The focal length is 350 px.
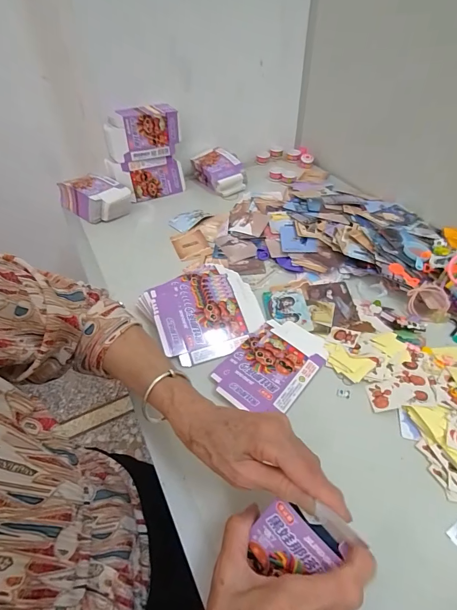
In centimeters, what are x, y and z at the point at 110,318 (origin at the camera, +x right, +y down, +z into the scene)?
(-12.3, 1.4, 36.1)

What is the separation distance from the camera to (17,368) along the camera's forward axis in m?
0.313

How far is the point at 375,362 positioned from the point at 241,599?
1.005 feet

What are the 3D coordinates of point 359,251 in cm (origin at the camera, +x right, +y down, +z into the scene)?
(21.9, -8.9, 58.1)

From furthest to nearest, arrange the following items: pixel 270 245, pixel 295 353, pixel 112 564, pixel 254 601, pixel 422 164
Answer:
1. pixel 422 164
2. pixel 270 245
3. pixel 295 353
4. pixel 112 564
5. pixel 254 601

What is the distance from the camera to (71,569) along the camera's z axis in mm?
269

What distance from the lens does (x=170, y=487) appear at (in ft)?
1.158

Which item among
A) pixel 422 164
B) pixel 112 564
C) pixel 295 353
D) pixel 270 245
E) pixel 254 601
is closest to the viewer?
pixel 254 601

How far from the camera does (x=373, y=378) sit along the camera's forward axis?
0.434m

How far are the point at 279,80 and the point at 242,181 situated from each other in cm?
26.5

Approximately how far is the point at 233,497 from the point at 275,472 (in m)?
0.110

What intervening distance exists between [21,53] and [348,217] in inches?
29.63

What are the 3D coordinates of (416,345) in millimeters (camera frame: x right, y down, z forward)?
(253, 55, 466)

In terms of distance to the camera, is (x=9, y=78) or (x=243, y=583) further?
(x=9, y=78)

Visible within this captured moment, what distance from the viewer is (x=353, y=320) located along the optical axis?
497 mm

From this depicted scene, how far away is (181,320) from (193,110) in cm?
71.1

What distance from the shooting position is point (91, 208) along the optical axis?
0.701 m

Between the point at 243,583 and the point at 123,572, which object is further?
the point at 123,572

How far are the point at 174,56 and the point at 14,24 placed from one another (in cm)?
32.3

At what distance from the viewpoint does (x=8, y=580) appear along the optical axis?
22.5cm

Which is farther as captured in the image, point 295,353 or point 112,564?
point 295,353

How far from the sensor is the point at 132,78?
28.59 inches

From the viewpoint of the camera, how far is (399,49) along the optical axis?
497 mm
